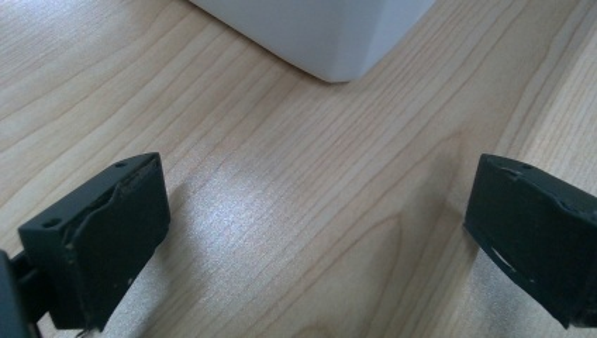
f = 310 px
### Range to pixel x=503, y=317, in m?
Its depth is about 0.089 m.

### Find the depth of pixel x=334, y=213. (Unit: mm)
It's 100 mm away.

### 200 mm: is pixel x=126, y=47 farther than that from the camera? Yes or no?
no

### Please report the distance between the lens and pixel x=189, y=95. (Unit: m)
Its depth is about 0.116 m.

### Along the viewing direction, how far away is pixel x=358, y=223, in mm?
Around 99 mm.

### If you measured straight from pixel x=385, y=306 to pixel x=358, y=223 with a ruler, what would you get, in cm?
It comes to 2.6 cm.

